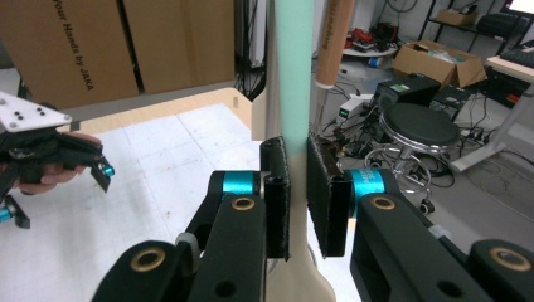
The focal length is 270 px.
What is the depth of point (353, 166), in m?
1.576
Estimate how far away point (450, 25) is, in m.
2.532
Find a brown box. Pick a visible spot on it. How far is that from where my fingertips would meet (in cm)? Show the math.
Where the fingertips would meet: at (288, 166), depth: about 11.2 cm
Brown box: at (180, 29), depth: about 193.9 cm
Forward = object depth - fingertip depth = 193.9 - 11.2 = 182.7 cm
Right of the fingertips: about -62.3 cm
Down from the fingertips: about -86.7 cm
Distance = sqrt(forward^2 + right^2 + down^2) = sqrt(182.7^2 + (-62.3)^2 + (-86.7)^2) = 211.6 cm
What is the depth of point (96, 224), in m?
0.439
